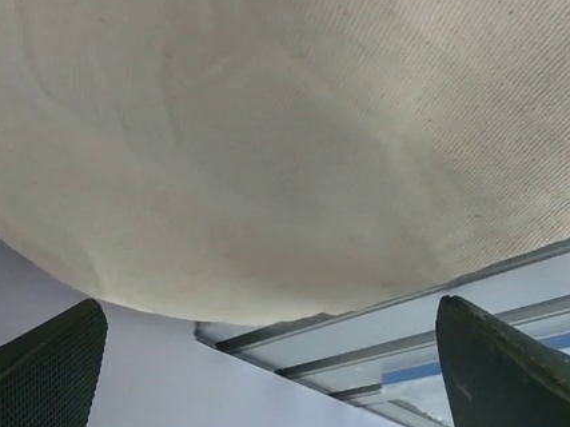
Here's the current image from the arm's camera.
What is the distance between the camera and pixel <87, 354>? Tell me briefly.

About 133 millimeters.

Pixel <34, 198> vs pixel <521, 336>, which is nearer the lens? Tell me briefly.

The nearer one is pixel <521, 336>.

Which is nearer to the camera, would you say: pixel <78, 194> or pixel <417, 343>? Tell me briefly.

That's pixel <78, 194>.

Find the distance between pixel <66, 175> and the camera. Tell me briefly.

Pixel <66, 175> sits about 132 millimeters away.

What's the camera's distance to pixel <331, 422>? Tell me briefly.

About 223 millimeters.

